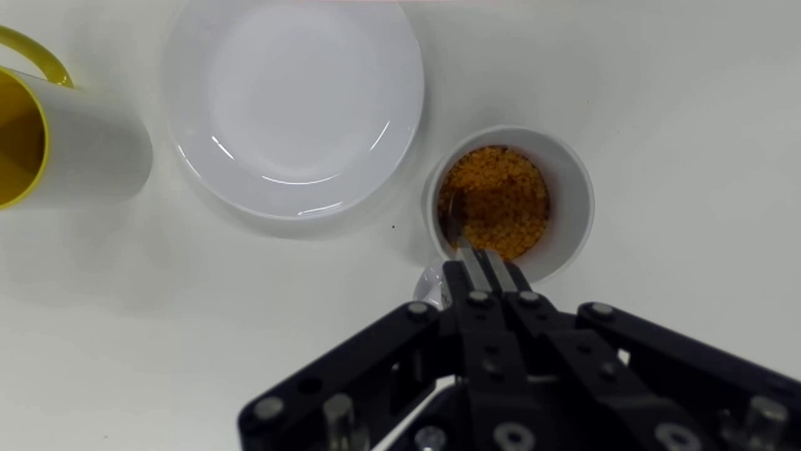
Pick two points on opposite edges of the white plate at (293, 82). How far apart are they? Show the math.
Physical span ≈ 18.5 cm
Edge pixels: (168, 109), (421, 109)
Apparent span = 421 - 168 = 253 px
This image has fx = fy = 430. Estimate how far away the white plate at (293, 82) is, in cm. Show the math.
Distance = focal length * physical span / apparent span = 430 * 18.5 / 253 = 31.4 cm
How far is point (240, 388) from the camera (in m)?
0.337
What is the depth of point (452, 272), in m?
0.144
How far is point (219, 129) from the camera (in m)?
0.321
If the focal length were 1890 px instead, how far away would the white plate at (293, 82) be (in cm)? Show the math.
Distance = focal length * physical span / apparent span = 1890 * 18.5 / 253 = 138.2 cm
